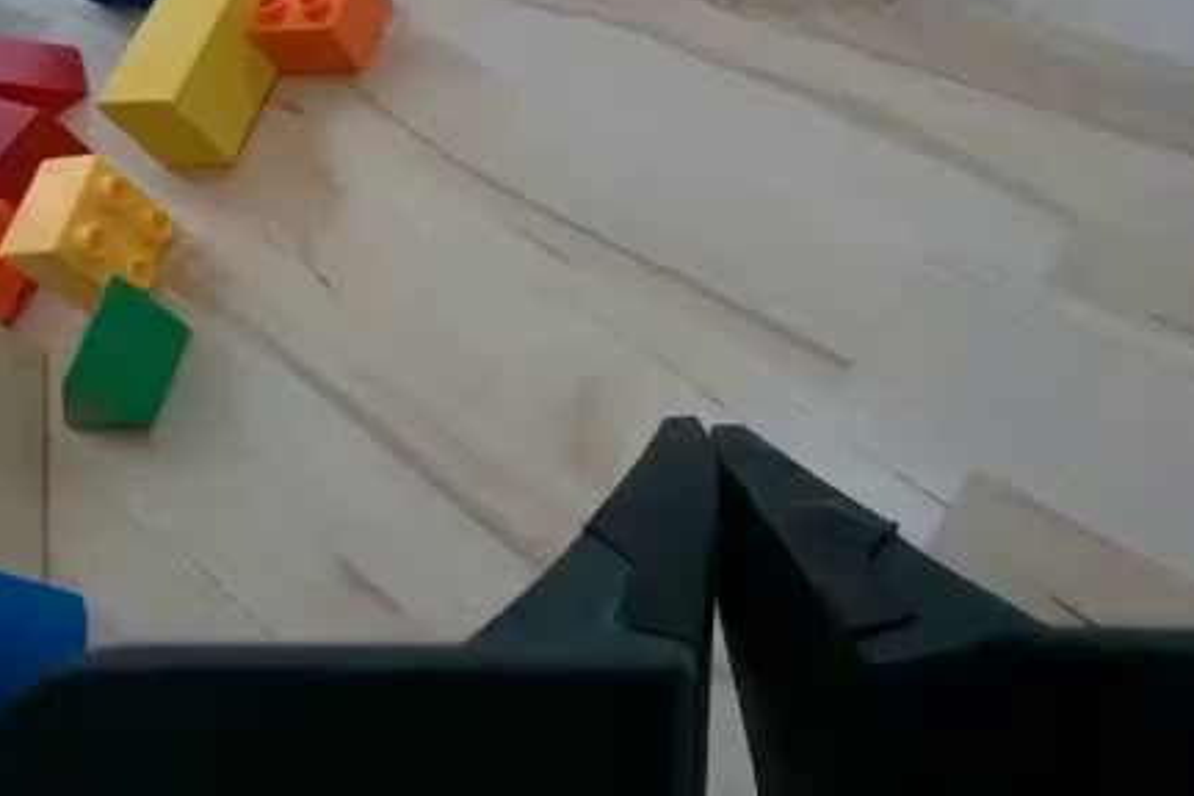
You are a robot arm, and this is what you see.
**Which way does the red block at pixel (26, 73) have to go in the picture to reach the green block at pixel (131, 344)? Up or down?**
down

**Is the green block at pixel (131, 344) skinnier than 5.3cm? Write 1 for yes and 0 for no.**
1

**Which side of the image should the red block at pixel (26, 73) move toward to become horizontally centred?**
right

